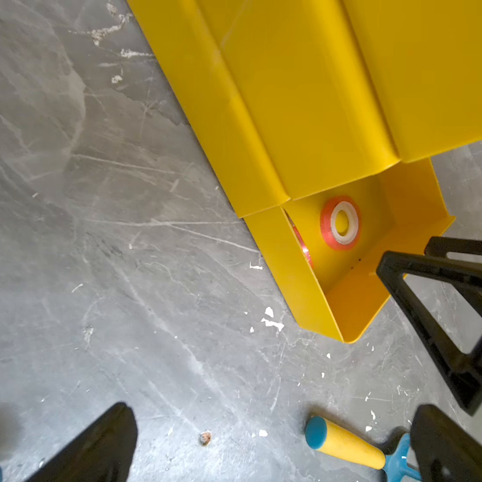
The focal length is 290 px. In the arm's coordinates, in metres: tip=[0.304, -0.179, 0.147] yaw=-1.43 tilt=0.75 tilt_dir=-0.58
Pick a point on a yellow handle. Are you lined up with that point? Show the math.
Yellow handle: pixel (330, 438)
Going straight down, the gripper lands at: (167, 340)
Offset right in the picture ~ 0.135 m
Offset up in the picture ~ -0.090 m
Picture right, in the arm's axes = (cos(yaw), sin(yaw)) = (cos(-1.43), sin(-1.43)) = (0.140, -0.990)
Picture up, in the arm's axes = (-sin(yaw), cos(yaw)) = (0.990, 0.140)
Move = offset right * picture right + offset up * picture up = 0.135 * (0.140, -0.990) + (-0.090) * (0.990, 0.140) = (-0.070, -0.146) m
New position = tip + move = (0.304, -0.179) + (-0.070, -0.146) = (0.234, -0.325) m
Distance to move = sqrt((-0.070)**2 + (-0.146)**2) = 0.162 m
Lined up (within 0.02 m)? 0.162 >= 0.02, so no
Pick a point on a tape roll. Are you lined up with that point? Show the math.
Tape roll: pixel (341, 241)
Going straight down, the gripper lands at: (167, 340)
Offset right in the picture ~ 0.167 m
Offset up in the picture ~ 0.077 m
Picture right, in the arm's axes = (cos(yaw), sin(yaw)) = (cos(-1.43), sin(-1.43)) = (0.140, -0.990)
Picture up, in the arm's axes = (-sin(yaw), cos(yaw)) = (0.990, 0.140)
Move = offset right * picture right + offset up * picture up = 0.167 * (0.140, -0.990) + 0.077 * (0.990, 0.140) = (0.100, -0.155) m
New position = tip + move = (0.304, -0.179) + (0.100, -0.155) = (0.404, -0.334) m
Distance to move = sqrt(0.100**2 + (-0.155)**2) = 0.184 m
Lined up (within 0.02 m)? 0.184 >= 0.02, so no
